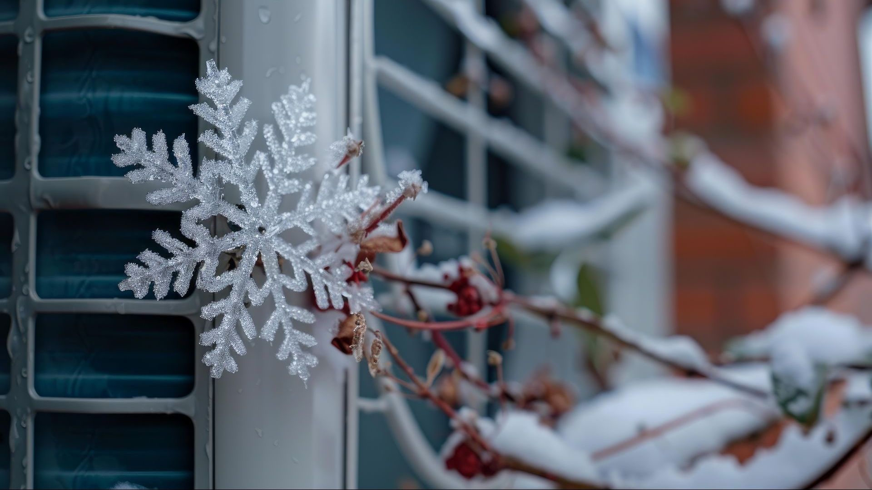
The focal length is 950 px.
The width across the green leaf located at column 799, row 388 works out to 18 millimeters.
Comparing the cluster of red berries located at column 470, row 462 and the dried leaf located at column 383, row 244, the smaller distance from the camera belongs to the dried leaf.
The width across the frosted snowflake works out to 87 millimeters.
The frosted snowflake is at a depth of 252 millimeters.
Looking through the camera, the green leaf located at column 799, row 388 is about 327 millimeters away.
